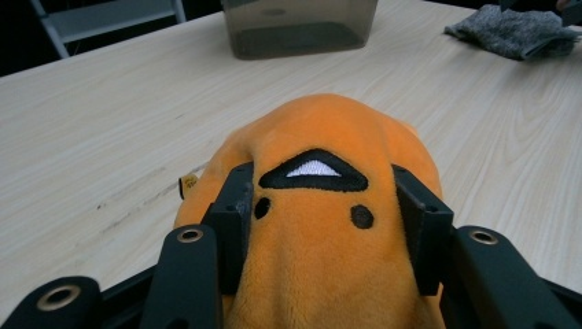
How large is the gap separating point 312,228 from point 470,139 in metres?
0.257

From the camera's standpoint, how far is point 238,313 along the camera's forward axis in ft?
0.236

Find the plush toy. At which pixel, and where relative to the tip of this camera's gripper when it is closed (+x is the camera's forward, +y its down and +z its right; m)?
(323, 204), offset (-0.032, 0.004, -0.001)

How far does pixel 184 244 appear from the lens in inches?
2.56

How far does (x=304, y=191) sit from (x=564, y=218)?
226 mm

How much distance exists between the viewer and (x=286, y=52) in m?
0.408

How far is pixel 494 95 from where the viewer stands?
33.2 centimetres

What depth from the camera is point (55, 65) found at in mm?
408

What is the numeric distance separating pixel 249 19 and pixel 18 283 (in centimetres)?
33.1

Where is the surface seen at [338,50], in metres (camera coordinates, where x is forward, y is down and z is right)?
(0.422, -0.163, 0.067)

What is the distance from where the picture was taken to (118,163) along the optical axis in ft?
0.839

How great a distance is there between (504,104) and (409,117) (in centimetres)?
11.0

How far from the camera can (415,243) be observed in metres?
0.076

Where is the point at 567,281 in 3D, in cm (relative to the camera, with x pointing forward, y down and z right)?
(17.4, 6.9, 16.3)

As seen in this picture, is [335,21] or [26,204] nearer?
[26,204]

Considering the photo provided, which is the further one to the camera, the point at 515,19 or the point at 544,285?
the point at 515,19

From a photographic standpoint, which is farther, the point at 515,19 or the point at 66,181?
the point at 515,19

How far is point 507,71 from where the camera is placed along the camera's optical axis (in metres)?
0.372
